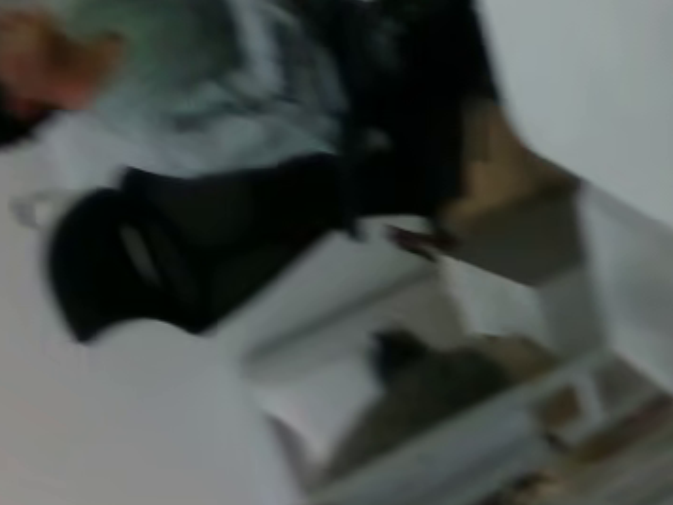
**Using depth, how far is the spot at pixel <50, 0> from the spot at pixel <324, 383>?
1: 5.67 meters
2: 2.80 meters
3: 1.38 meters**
3: 1.38 meters

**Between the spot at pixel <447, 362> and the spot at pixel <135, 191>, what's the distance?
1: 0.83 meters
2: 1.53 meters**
1: 0.83 meters

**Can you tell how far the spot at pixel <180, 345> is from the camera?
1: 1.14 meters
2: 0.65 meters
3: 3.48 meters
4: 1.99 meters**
3: 3.48 meters

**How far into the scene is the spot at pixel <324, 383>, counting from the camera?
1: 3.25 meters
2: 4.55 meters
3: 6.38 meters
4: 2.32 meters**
1: 3.25 meters

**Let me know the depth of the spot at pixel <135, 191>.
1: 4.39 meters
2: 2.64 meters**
2: 2.64 meters

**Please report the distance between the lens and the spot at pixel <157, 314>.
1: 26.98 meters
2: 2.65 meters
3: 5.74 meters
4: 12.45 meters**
2: 2.65 meters

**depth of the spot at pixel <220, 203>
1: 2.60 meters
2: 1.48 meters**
1: 2.60 meters

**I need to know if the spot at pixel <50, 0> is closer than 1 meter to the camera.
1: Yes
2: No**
2: No

